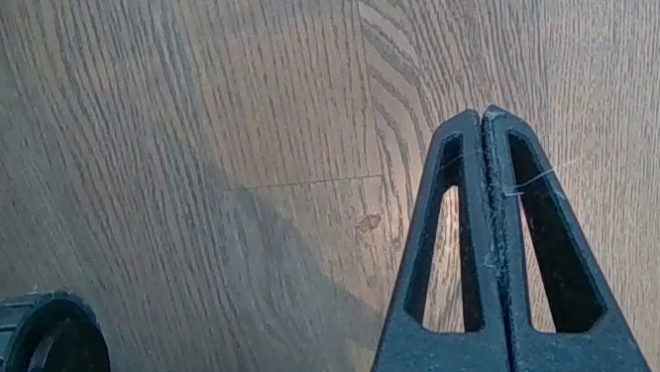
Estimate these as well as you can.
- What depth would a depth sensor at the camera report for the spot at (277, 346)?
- 56.8cm
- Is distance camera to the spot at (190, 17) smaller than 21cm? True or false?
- False
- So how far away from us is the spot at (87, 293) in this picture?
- 56.9cm
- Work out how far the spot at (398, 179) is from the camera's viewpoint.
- 48.1cm
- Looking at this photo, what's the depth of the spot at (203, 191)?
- 51.1cm
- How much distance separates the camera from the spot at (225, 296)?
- 55.2cm
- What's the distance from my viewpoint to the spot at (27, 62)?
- 48.4cm
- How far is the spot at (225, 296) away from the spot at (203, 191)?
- 9.7cm
